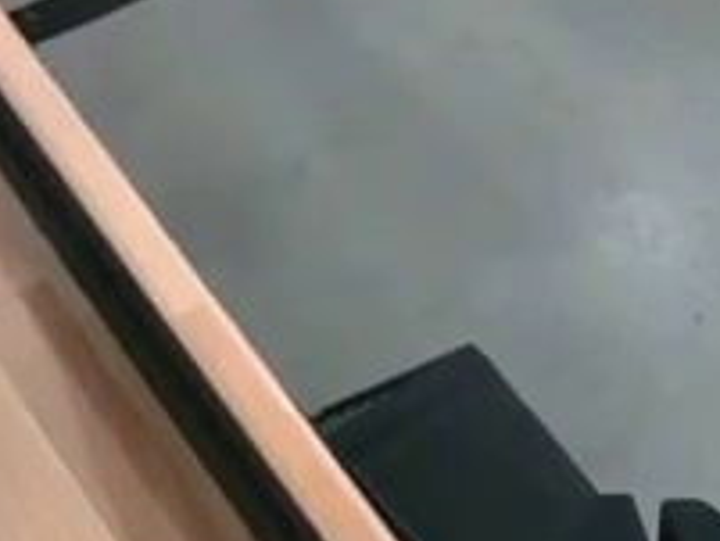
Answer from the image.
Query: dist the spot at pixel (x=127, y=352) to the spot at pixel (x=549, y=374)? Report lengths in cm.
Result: 96.3 cm
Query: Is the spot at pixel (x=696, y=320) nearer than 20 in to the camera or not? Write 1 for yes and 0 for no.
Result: 0
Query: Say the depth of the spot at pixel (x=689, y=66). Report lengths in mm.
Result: 1634 mm
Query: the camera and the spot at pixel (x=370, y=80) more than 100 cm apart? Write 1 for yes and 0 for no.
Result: 1
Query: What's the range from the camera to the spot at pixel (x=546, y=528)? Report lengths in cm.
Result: 80.4 cm
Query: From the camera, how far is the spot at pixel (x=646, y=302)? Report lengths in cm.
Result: 145.0 cm
